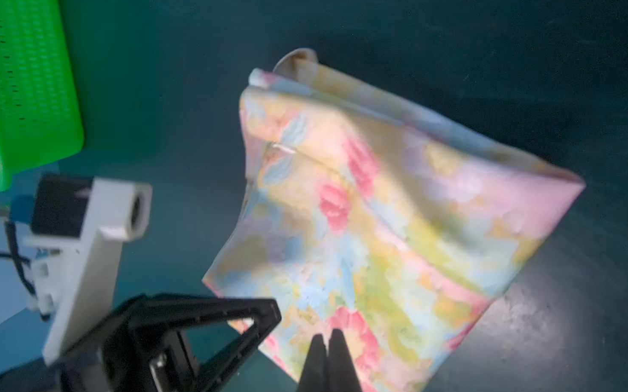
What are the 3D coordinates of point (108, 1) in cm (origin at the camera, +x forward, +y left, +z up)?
(30.8, 22.2, 19.6)

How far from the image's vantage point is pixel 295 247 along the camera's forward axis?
0.694 feet

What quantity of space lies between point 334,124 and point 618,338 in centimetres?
16.8

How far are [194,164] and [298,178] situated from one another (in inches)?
5.95

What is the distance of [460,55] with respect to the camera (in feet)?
0.47

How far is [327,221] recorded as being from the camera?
0.19 m

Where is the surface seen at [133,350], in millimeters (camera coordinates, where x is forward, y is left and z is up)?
(147, 89, -72)

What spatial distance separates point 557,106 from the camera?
5.03 inches

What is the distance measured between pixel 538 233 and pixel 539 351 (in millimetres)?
86

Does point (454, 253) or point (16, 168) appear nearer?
point (454, 253)

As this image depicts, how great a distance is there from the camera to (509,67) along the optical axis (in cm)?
13.4

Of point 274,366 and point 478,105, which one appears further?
point 274,366

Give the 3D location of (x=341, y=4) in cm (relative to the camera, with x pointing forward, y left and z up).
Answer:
(17.1, -1.7, 11.0)

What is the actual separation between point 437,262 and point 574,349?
9.2 centimetres

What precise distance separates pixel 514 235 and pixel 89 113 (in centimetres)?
49.5

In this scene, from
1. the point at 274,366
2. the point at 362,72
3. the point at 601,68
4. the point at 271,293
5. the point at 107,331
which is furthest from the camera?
the point at 274,366

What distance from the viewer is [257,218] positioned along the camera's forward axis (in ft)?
0.73

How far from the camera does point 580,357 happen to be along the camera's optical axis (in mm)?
147

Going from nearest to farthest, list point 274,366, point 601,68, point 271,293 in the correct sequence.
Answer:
point 601,68, point 271,293, point 274,366

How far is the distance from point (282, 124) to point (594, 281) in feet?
0.56

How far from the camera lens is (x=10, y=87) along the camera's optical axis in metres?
0.35

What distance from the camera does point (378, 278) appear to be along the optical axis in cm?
16.7

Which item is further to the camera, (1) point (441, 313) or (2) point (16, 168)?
(2) point (16, 168)
